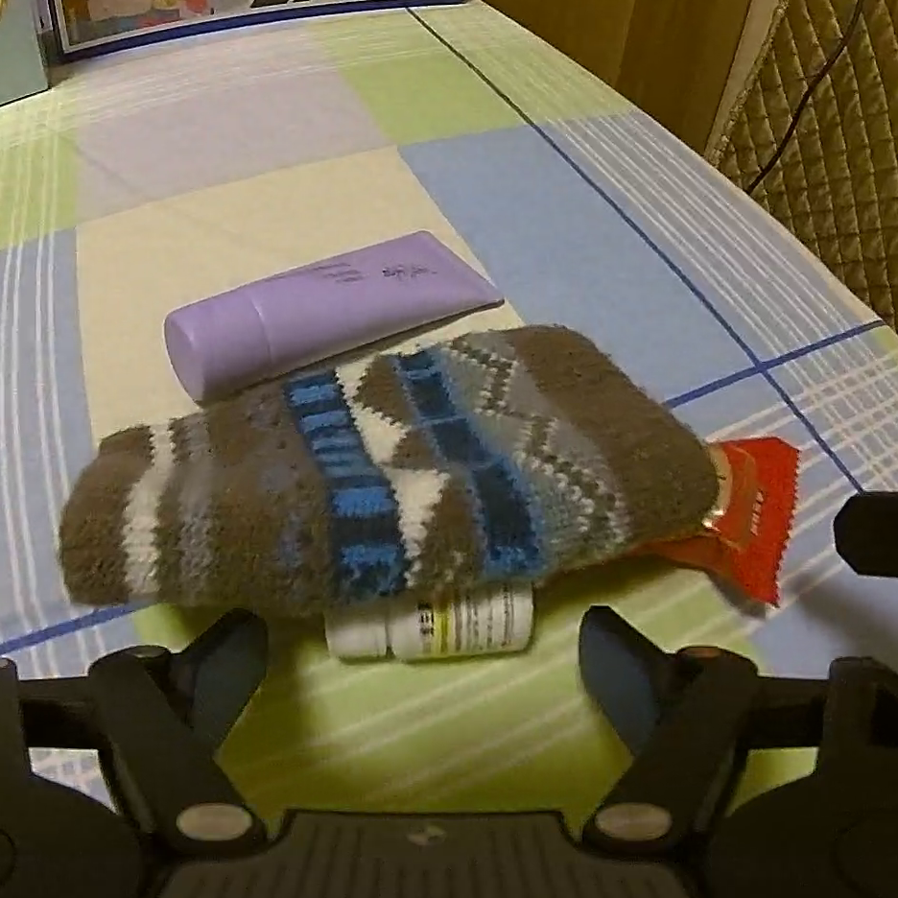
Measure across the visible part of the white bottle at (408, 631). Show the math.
Physical span ≈ 4.6 cm
Edge pixels: (326, 641), (533, 618)
Apparent span = √((533 − 326)² + (641 − 618)²) = 208 px
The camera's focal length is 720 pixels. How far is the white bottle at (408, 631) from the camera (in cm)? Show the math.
Distance from the camera = focal length × physical span ÷ apparent span = 720 × 4.6 ÷ 208 = 15.9 cm
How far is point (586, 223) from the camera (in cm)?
28.1
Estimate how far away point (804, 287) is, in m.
0.27
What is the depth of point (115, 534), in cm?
11.9
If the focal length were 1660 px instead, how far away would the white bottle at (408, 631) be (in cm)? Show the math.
Distance from the camera = focal length × physical span ÷ apparent span = 1660 × 4.6 ÷ 208 = 36.7 cm
